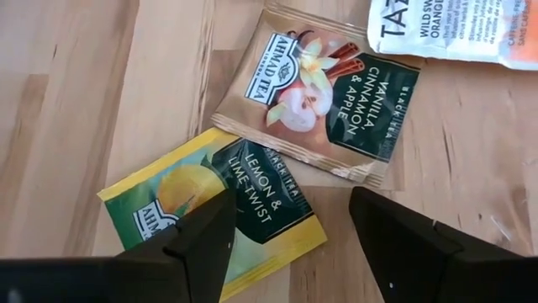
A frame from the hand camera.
<question>You're looking through the wrist camera. How would you move to aim straight at the brownish vanilla sachet located at (324, 93)?</question>
<answer>0.8 centimetres right and 4.0 centimetres up.</answer>
<question>By how much, and which way, is the yellow-and-green flat lemon tea sachet located at (257, 209) off to the side of the gripper?</question>
<answer>1.6 centimetres left.</answer>
<question>Tell me the distance from the viewpoint to the brownish vanilla sachet located at (324, 93).</question>
<answer>10.3 centimetres.</answer>
